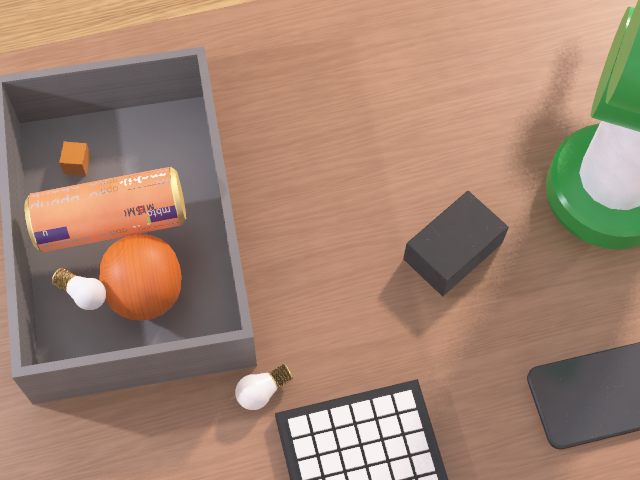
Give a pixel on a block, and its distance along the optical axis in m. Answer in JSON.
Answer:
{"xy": [74, 158], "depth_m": 1.013}

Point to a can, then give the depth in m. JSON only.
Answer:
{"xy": [105, 209], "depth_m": 0.916}

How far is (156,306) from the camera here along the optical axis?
920 mm

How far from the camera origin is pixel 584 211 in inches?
38.83

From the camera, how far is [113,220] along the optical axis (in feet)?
3.02

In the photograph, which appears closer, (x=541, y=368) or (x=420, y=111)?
(x=541, y=368)

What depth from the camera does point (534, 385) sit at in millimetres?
940

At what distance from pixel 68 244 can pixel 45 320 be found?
0.270 feet

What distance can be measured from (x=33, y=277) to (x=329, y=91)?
34.7cm

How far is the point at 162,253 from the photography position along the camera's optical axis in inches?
36.26

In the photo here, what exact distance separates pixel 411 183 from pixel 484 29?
205 mm

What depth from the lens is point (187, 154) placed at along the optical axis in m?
1.04

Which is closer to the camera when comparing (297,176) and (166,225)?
(166,225)

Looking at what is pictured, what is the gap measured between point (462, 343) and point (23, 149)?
46.6 centimetres

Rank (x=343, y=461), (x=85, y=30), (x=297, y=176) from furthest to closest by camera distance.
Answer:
(x=85, y=30) → (x=297, y=176) → (x=343, y=461)

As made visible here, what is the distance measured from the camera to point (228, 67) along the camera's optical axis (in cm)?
109.2

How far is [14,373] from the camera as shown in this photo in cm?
86.7

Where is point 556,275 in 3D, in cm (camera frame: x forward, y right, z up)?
(99.6, 22.3, -3.3)

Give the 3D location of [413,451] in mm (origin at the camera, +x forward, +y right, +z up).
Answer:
(903, 80, -181)
